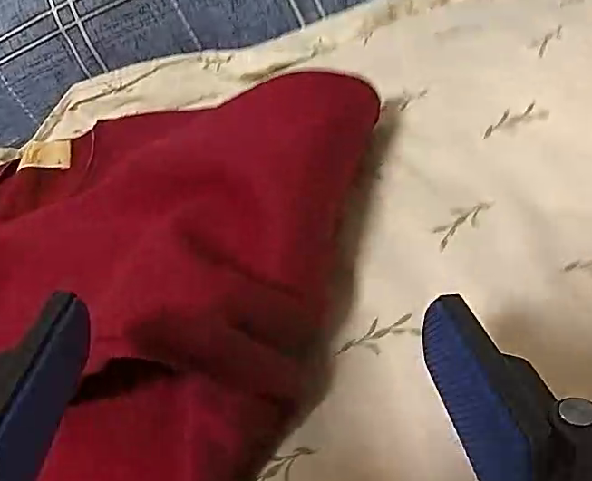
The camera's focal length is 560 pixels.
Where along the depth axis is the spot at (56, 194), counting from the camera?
Its depth is about 32.4 cm.
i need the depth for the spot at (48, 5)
About 34.6 cm.
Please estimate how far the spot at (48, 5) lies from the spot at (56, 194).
approx 14.3 cm
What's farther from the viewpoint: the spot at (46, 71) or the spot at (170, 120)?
Probably the spot at (46, 71).
